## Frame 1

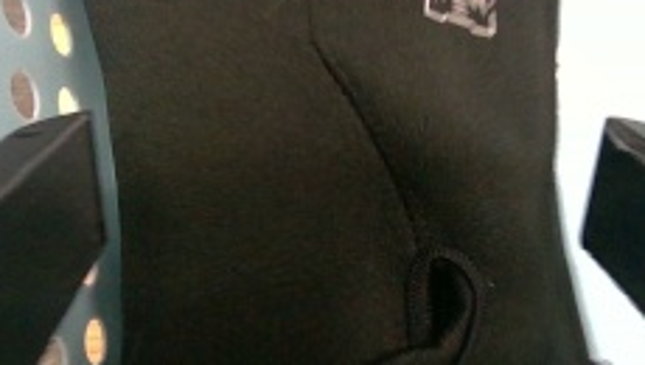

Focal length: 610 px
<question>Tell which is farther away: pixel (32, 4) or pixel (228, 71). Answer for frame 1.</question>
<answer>pixel (32, 4)</answer>
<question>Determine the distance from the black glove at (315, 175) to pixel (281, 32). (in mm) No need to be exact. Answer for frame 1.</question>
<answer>23</answer>
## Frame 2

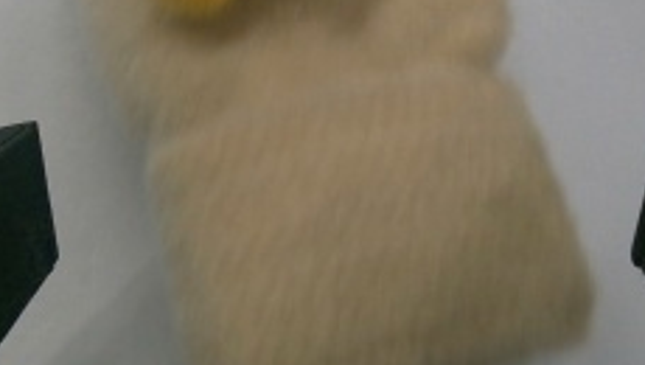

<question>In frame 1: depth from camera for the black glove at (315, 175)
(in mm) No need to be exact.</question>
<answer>93</answer>
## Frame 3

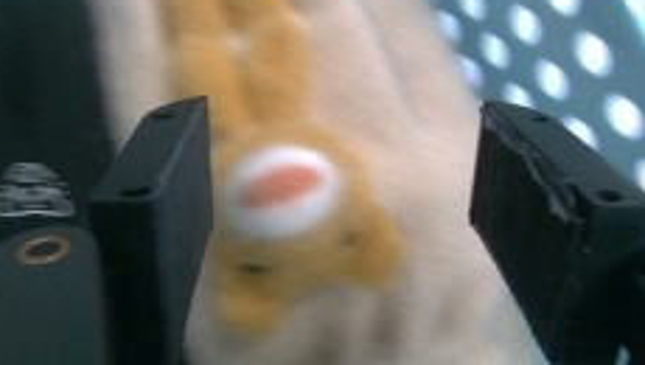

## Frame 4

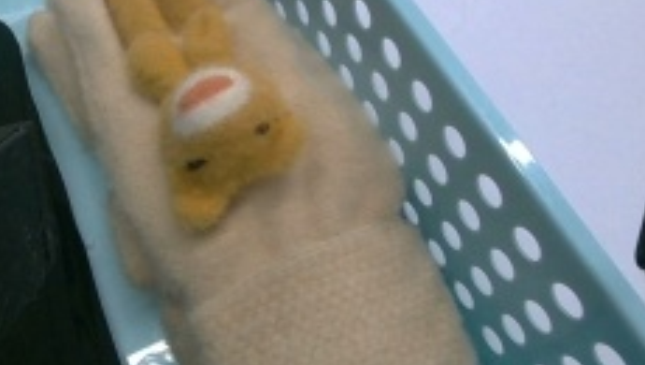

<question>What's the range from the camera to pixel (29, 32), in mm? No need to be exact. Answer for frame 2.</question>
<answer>151</answer>
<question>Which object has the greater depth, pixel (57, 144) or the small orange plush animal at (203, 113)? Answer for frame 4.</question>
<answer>pixel (57, 144)</answer>
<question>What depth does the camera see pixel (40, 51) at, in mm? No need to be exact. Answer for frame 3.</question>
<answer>147</answer>
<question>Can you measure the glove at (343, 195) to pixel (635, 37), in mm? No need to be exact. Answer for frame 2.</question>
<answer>118</answer>
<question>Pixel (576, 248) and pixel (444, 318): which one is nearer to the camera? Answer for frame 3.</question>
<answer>pixel (576, 248)</answer>
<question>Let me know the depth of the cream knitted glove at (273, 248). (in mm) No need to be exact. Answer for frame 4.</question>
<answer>165</answer>
